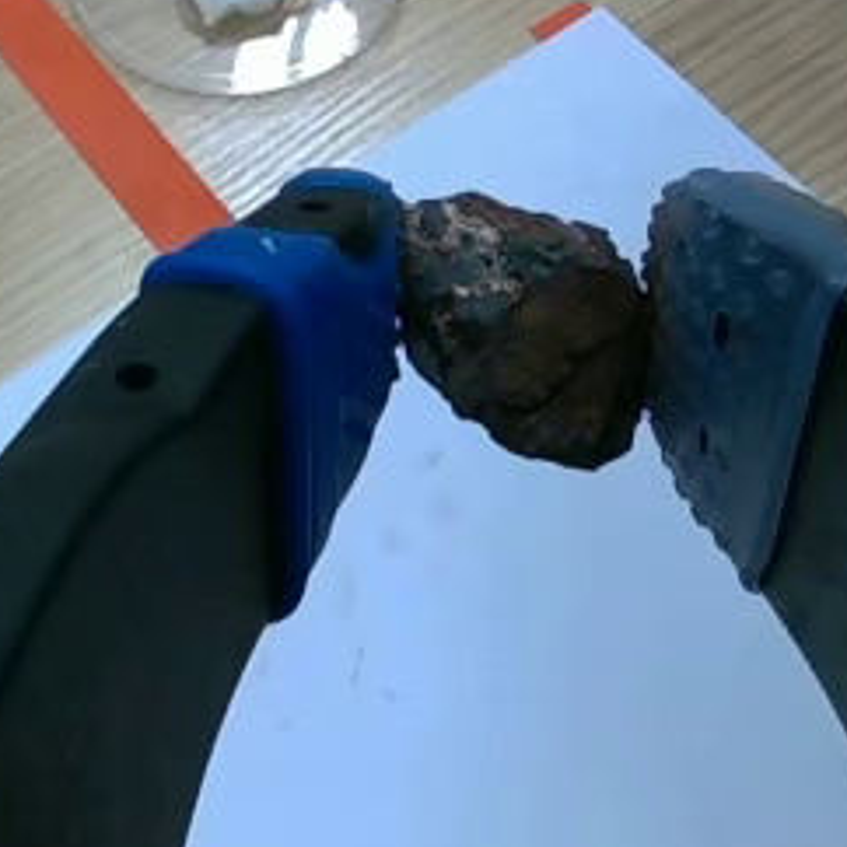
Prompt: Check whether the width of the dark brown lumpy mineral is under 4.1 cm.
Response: yes

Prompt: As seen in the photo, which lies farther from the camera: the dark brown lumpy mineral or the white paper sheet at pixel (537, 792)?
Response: white paper sheet

